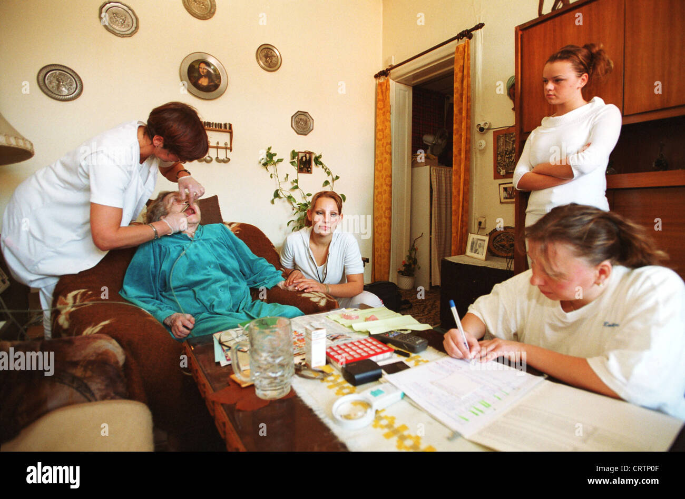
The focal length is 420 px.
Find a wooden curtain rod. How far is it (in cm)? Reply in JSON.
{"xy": [446, 41], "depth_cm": 358.4}
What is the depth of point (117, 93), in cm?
298.3
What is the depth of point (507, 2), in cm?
313.5
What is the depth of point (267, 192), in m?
3.707
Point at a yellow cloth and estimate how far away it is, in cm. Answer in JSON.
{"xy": [382, 185], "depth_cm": 432.2}
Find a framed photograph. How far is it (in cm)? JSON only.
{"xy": [504, 152], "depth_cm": 324.2}
